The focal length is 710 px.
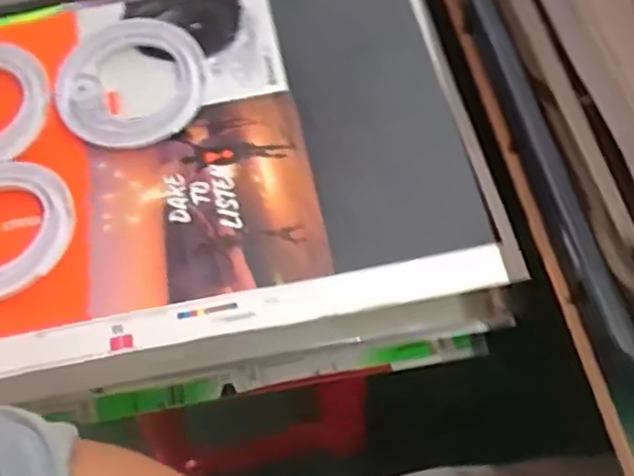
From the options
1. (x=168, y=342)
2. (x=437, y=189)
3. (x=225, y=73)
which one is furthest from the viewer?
(x=437, y=189)

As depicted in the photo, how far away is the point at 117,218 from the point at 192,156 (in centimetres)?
8.3

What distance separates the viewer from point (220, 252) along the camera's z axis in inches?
22.05

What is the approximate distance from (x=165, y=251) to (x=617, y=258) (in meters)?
0.331

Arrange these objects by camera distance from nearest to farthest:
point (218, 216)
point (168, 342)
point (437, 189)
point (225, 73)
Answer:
point (168, 342) < point (218, 216) < point (225, 73) < point (437, 189)

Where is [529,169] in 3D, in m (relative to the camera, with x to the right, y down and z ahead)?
(0.165, -0.053, 0.556)

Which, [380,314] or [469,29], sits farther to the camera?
[469,29]

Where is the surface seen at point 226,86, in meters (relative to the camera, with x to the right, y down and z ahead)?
(-0.082, -0.137, 0.644)

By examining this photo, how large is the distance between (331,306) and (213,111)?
0.718ft

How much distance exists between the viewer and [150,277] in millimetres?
551

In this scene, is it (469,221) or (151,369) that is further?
(469,221)

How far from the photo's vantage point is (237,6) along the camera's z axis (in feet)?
2.236

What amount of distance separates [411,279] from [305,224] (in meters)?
0.096

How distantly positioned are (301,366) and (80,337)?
224 mm

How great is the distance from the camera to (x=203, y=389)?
2.180 ft

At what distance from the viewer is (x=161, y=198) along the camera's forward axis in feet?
1.915

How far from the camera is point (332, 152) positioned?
2.613 ft

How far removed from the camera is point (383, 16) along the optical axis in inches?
27.16

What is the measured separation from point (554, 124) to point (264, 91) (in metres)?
0.252

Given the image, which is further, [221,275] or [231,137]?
[231,137]

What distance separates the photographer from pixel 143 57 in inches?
25.59

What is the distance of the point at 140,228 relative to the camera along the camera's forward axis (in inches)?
22.62

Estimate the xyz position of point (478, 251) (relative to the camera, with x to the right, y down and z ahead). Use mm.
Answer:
(125, 11, 550)
